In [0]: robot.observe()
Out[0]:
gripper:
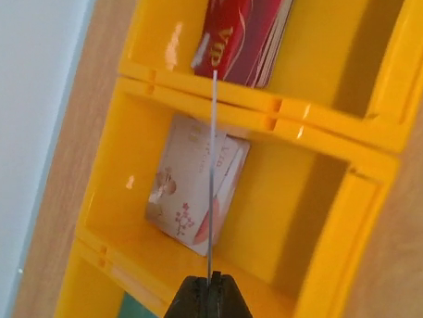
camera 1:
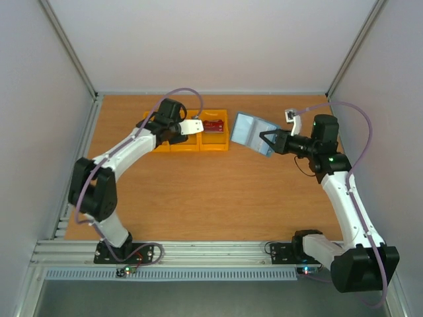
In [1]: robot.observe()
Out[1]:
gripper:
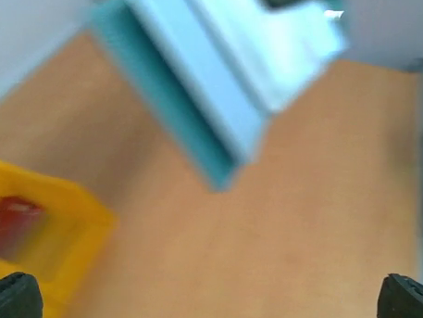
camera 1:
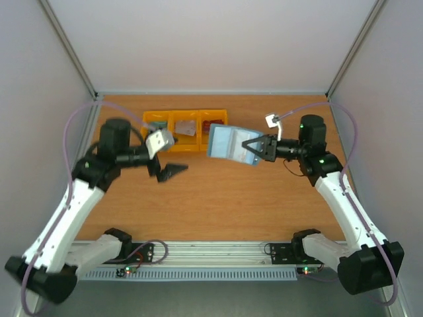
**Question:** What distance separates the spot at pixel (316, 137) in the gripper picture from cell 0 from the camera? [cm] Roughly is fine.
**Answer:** 18 cm

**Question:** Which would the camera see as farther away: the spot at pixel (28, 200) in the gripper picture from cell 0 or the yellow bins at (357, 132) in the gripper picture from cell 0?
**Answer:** the spot at pixel (28, 200) in the gripper picture from cell 0

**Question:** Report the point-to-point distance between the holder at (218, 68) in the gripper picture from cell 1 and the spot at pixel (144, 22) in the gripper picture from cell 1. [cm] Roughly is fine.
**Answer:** 4 cm

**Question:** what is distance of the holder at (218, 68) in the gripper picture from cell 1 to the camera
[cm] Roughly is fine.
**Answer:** 18 cm

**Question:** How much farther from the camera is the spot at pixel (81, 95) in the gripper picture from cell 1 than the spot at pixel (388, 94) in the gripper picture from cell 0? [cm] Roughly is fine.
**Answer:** 45 cm

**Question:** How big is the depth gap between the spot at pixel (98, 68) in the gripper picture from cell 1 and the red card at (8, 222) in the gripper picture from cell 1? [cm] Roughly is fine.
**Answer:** 25 cm

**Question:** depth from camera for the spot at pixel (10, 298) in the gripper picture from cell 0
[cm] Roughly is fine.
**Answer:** 46 cm

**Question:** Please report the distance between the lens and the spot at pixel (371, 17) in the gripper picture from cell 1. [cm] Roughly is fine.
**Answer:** 70 cm

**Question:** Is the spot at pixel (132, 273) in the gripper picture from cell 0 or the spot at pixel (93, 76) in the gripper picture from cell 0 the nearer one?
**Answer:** the spot at pixel (132, 273) in the gripper picture from cell 0

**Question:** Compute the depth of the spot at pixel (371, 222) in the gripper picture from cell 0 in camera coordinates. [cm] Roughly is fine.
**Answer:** 20 cm

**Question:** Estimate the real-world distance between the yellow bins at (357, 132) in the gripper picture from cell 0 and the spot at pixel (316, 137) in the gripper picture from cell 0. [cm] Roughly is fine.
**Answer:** 2 cm

